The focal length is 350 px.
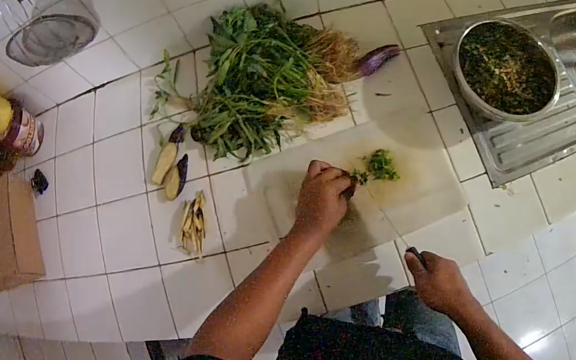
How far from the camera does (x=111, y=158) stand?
747 millimetres

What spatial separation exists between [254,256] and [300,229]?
131mm

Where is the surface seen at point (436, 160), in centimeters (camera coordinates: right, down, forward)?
(27.7, -3.2, 61.0)

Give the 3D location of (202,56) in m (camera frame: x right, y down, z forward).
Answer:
(-0.208, -0.273, 0.755)

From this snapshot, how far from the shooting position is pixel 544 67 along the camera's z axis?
558 mm

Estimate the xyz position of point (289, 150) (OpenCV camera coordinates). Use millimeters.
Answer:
(2, -56, 669)

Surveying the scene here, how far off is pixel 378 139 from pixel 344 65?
0.158 meters

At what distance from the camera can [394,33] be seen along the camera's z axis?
0.673 metres

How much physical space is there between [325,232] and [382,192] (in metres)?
0.127

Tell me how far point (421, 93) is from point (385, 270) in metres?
0.354

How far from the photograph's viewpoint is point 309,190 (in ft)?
1.900

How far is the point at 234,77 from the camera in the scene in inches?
26.00

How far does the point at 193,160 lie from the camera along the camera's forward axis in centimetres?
70.1

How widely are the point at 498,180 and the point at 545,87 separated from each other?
9.66 inches

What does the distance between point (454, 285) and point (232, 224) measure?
404mm

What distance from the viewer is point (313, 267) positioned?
61.6 centimetres

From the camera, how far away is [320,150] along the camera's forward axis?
2.145 feet

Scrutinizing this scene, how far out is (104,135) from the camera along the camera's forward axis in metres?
0.768
